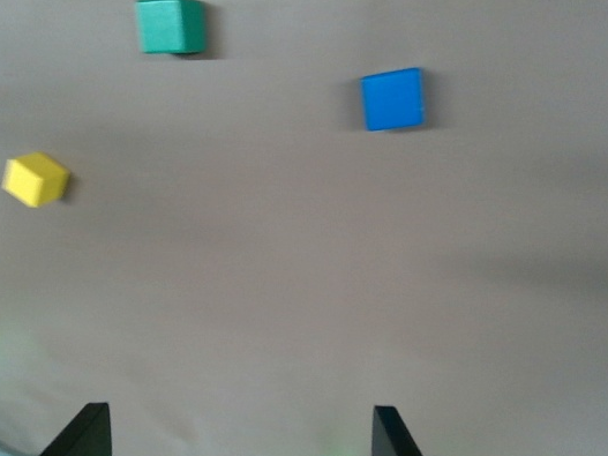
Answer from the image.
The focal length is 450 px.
Would a hand coming straight in from the left edge of the frame pass the blue cube at 392,98's horizontal position before reaching the green cube at 171,25's? -> no
Suppose a light puff of air blows the blue cube at 392,98 slightly toward the camera's left. Do the blue cube at 392,98 and the green cube at 171,25 end up further apart or closer together? -> closer together
Suppose the picture is drawn on a screen starting at its bottom row. Which shows up first, the green cube at 171,25 or the blue cube at 392,98? -> the blue cube
